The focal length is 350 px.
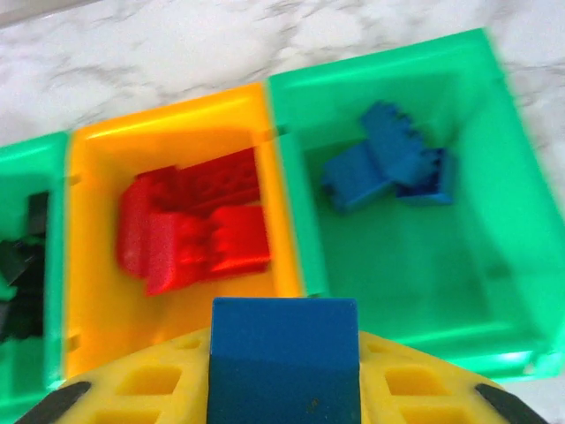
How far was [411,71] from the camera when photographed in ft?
0.624

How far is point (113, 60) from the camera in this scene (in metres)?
0.317

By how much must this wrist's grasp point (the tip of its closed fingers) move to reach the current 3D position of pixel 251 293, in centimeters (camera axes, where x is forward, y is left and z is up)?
(14.6, 2.2, -1.8)

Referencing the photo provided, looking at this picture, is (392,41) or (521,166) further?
(392,41)

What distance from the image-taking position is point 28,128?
0.312 m

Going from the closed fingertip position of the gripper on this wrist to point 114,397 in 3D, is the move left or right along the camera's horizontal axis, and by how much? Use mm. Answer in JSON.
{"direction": "left", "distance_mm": 30}

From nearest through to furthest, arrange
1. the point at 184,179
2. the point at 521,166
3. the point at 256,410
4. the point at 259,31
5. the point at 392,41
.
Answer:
the point at 256,410, the point at 521,166, the point at 184,179, the point at 392,41, the point at 259,31

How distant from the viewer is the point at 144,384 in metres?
0.071

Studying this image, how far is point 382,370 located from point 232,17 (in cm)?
32.4

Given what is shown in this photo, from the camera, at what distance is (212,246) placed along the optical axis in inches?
8.20

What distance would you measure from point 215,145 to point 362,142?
0.095 meters

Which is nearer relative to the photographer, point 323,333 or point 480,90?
point 323,333

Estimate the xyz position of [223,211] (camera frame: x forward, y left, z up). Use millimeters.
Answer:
(199, 33, 2)

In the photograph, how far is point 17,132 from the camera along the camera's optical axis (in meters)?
0.313

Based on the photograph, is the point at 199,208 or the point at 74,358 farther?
the point at 199,208

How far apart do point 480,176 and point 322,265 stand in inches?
4.38

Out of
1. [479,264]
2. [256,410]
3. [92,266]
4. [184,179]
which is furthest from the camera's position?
[184,179]

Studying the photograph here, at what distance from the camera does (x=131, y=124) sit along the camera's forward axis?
0.657 feet

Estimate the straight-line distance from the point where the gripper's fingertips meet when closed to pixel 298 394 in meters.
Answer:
0.023

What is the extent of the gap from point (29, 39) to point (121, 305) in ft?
1.007

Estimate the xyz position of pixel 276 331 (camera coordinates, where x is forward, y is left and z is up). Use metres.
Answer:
(0.074, 0.001, -0.025)

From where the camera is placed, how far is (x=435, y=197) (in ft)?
0.686

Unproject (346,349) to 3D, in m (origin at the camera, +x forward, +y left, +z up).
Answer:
(0.072, -0.013, -0.028)

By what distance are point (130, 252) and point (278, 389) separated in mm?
157

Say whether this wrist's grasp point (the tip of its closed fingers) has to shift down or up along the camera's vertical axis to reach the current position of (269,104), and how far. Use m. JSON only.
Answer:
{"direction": "up", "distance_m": 0.096}

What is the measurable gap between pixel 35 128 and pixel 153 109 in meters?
0.185

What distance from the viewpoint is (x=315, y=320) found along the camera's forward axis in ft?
0.242
